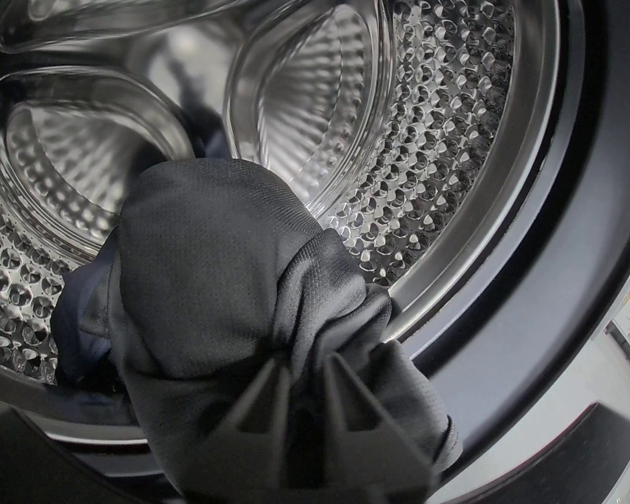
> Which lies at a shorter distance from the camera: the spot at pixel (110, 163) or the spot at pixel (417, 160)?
It looks like the spot at pixel (110, 163) is nearer.
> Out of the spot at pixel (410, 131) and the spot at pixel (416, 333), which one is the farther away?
The spot at pixel (410, 131) is the farther one.
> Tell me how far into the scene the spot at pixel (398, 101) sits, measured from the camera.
Somewhere near 24.7 cm.
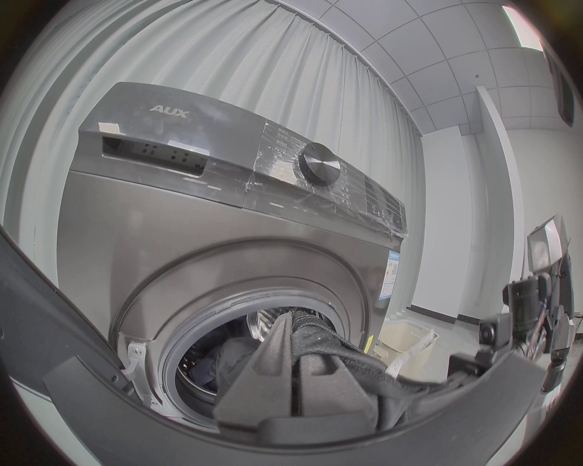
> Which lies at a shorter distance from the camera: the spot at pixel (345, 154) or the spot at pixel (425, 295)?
It looks like the spot at pixel (345, 154) is nearer.
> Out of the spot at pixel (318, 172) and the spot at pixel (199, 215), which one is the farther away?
The spot at pixel (318, 172) is the farther one.
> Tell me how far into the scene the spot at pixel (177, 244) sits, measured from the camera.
Somewhere near 13.5 cm.
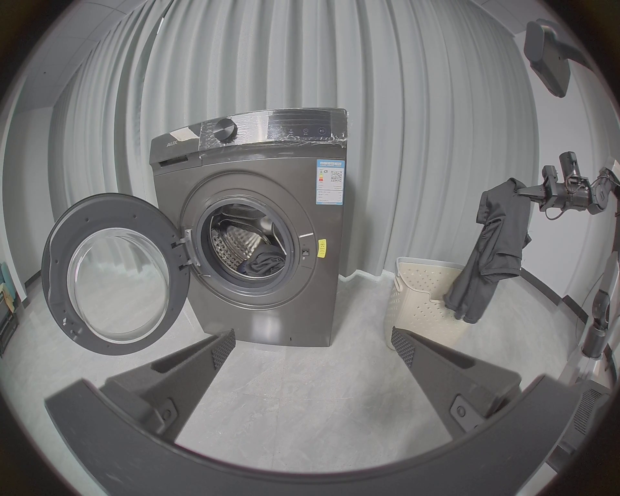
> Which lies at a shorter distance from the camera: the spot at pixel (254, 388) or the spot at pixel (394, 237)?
It looks like the spot at pixel (254, 388) is nearer.
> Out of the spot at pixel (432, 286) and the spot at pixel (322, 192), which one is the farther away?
The spot at pixel (432, 286) is the farther one.
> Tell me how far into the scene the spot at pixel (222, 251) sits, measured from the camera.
Somewhere near 63.2 cm.
